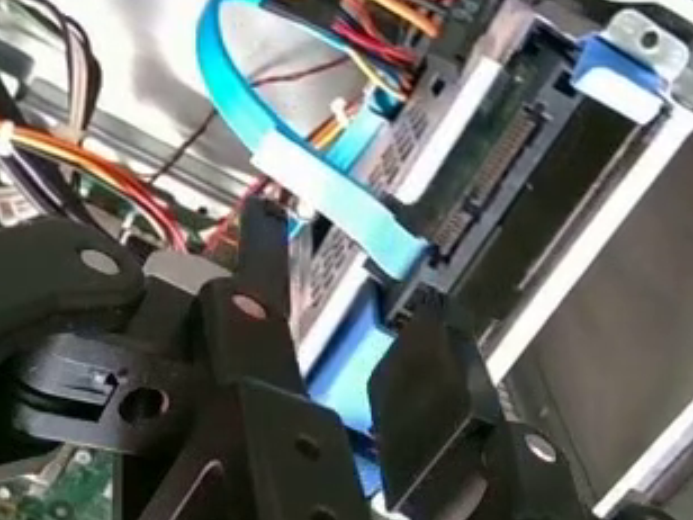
How much more remote from the camera is the point at [75, 476] than the point at [280, 399]?
(a) 16 cm
(b) 29 cm
Answer: (b) 29 cm
What's the length of the vector from the point at [75, 476] to the point at [651, 329]?
(a) 26 cm
(b) 42 cm
(c) 16 cm
Answer: (a) 26 cm
Compared with the point at [55, 97], is the point at [505, 352] farther from the camera?
(a) Yes
(b) No
Answer: (b) No
